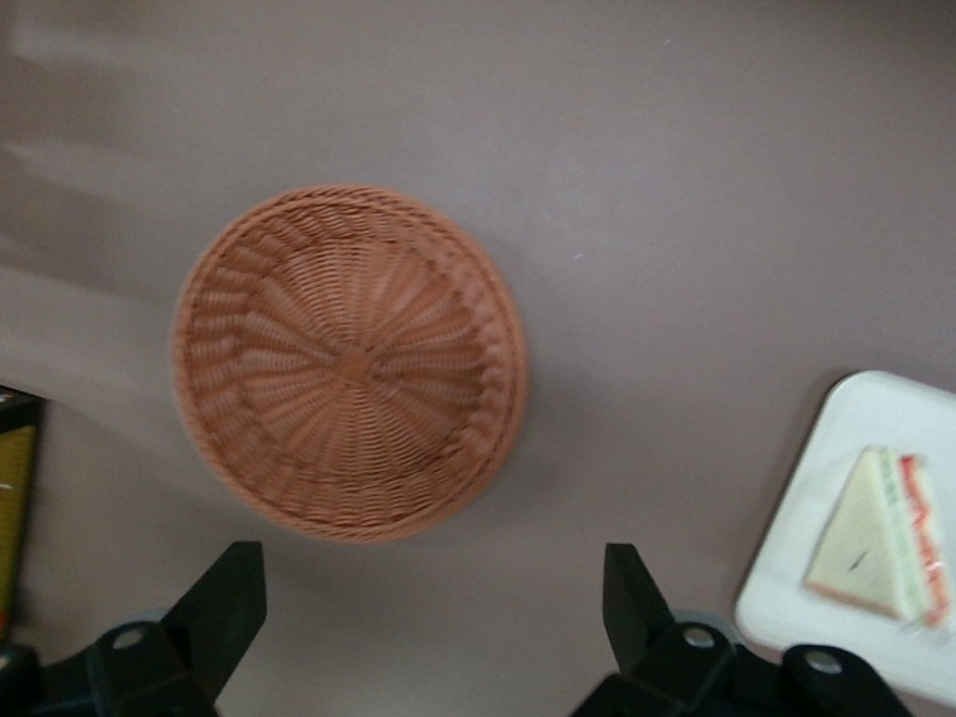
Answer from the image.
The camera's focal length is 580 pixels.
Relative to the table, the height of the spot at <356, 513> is 4 centimetres.
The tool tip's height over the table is 36 centimetres.
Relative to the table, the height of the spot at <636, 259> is 0 centimetres.
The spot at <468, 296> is 2 centimetres above the table.
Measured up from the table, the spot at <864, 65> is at 0 centimetres.
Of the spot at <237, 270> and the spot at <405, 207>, the spot at <237, 270> is lower.
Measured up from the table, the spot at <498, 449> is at 5 centimetres.
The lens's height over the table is 51 centimetres.
